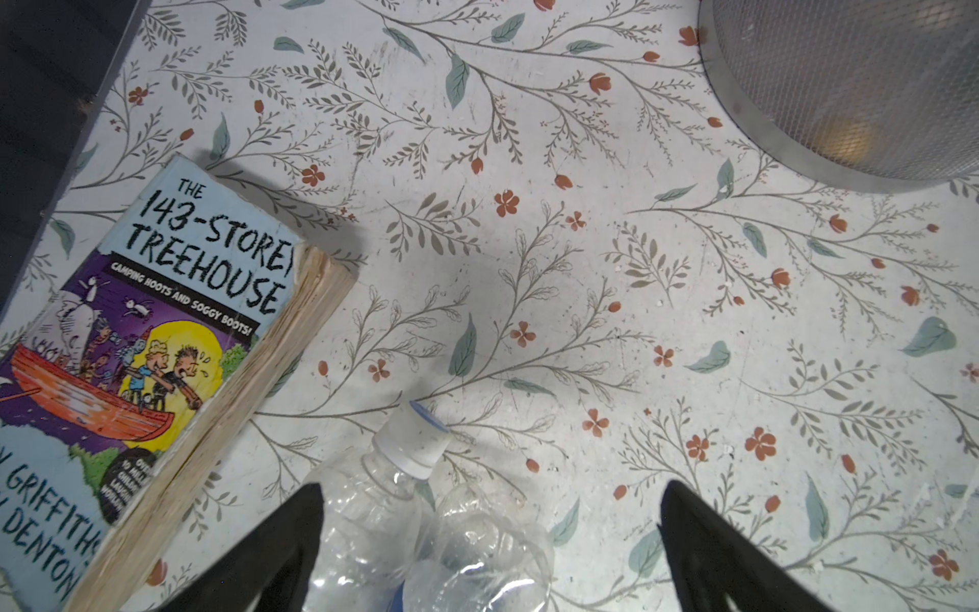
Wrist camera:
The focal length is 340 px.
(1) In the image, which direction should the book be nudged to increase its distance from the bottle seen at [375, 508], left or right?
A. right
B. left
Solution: B
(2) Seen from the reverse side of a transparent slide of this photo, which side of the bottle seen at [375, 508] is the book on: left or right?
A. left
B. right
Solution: B
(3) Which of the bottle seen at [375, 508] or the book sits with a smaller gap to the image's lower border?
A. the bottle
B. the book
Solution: A
